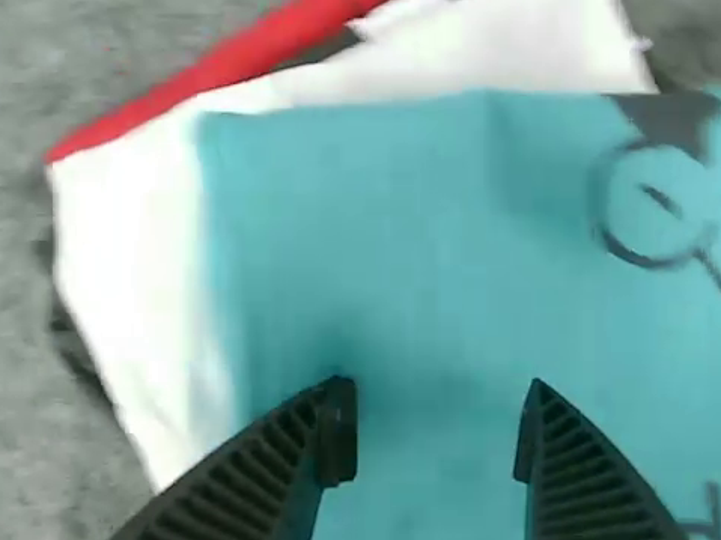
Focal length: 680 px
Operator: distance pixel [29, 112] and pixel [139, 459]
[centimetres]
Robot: 11.0 cm
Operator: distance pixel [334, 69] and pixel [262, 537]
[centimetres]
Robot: 11.6 cm
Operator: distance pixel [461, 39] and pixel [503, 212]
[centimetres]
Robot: 5.2 cm
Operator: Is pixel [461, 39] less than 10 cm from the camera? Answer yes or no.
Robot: no
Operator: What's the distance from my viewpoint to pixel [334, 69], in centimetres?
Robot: Close to 16.9 cm.
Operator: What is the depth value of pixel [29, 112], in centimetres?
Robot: The depth is 21.2 cm.
